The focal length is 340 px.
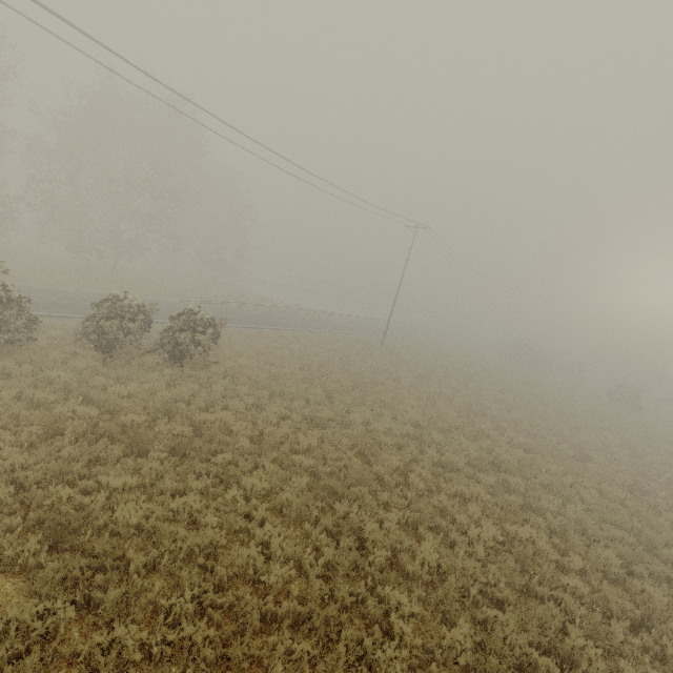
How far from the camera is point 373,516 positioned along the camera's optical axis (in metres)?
8.61

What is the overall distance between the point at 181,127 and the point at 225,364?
89.7ft

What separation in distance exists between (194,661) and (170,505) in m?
2.73

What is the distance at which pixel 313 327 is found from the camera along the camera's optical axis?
3369 centimetres

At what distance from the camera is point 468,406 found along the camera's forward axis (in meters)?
19.2

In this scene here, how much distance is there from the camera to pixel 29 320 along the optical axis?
12.7 metres

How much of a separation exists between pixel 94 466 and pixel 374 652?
7290mm

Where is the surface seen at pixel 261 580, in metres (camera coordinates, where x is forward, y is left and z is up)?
(6.26, 1.40, -4.55)

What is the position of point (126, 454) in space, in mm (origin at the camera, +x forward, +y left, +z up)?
(8641, 5387, -3038)

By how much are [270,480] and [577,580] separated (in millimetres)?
7445

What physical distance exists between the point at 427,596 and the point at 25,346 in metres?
15.1

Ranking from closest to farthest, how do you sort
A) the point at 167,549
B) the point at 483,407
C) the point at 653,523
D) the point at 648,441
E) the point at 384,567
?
the point at 167,549
the point at 384,567
the point at 653,523
the point at 483,407
the point at 648,441

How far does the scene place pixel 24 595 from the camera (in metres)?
5.04

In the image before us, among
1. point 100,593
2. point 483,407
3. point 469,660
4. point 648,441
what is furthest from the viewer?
point 648,441

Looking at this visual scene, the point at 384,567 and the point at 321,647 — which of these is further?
the point at 384,567

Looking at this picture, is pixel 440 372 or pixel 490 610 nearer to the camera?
pixel 490 610

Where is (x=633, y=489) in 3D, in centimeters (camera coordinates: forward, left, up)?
(1420, -1253, -645)

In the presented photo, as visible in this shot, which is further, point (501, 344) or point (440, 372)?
point (501, 344)

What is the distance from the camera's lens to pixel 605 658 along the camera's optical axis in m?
6.59

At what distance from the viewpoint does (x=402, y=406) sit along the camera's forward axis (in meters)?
17.3

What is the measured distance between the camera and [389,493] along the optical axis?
9438 mm
